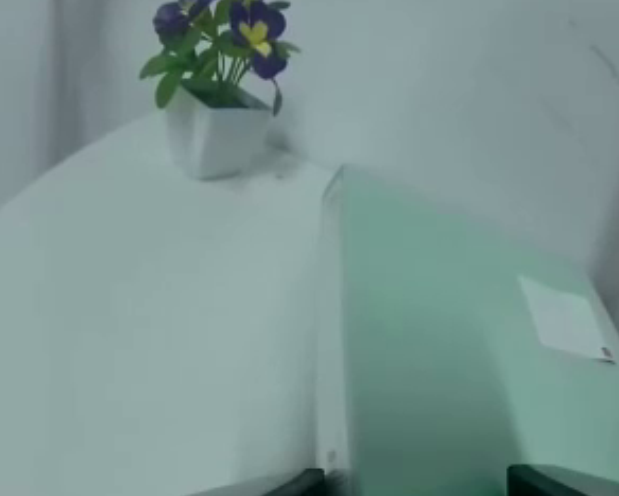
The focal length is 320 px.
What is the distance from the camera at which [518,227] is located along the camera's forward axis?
1.320 ft

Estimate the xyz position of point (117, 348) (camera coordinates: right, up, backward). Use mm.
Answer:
(-97, -45, -152)

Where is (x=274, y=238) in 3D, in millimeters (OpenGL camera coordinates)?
(-27, 8, -260)

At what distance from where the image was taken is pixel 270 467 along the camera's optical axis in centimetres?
12.8

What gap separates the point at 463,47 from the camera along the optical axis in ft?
1.005

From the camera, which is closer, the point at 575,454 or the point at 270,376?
the point at 575,454

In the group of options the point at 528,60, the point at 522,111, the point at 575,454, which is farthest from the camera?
the point at 522,111

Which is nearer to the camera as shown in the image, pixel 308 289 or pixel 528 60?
pixel 308 289

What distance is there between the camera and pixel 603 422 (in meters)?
0.083

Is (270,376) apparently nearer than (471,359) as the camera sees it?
No

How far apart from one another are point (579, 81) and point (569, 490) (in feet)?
1.460

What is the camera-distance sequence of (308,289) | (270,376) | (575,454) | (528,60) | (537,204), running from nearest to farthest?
1. (575,454)
2. (270,376)
3. (308,289)
4. (528,60)
5. (537,204)

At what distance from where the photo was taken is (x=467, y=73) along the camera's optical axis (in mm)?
319

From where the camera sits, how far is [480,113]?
13.32 inches

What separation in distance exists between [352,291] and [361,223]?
0.033 m

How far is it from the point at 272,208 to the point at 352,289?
7.54 inches

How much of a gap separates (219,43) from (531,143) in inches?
14.01

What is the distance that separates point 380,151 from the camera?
1.261 ft

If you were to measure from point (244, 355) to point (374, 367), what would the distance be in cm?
9.9

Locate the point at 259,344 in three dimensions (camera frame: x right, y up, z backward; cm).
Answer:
(-2.9, -5.3, -18.0)

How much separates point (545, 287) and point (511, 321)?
3.5 cm

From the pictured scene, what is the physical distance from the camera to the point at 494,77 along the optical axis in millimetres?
314

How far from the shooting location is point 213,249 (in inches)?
8.99
